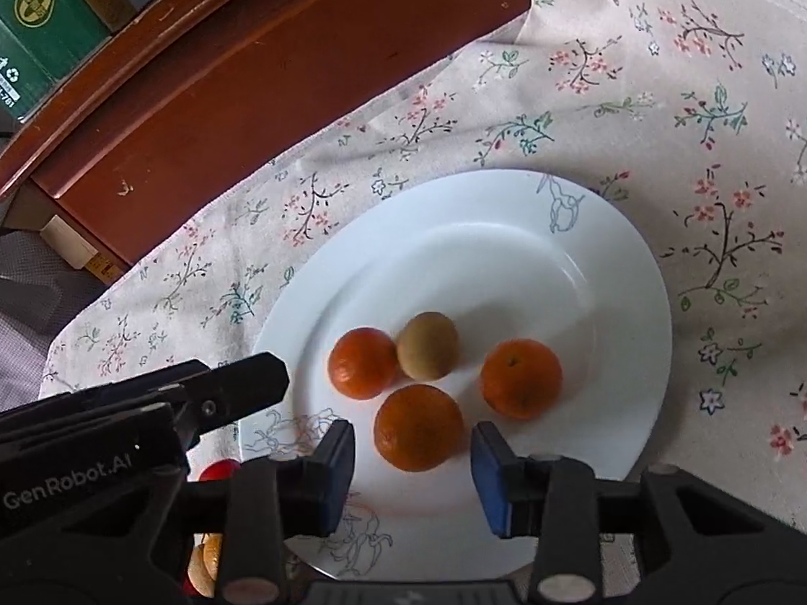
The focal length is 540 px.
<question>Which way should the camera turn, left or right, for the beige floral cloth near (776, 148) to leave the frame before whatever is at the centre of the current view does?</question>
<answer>left</answer>
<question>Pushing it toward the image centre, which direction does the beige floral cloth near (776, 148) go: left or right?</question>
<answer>left</answer>
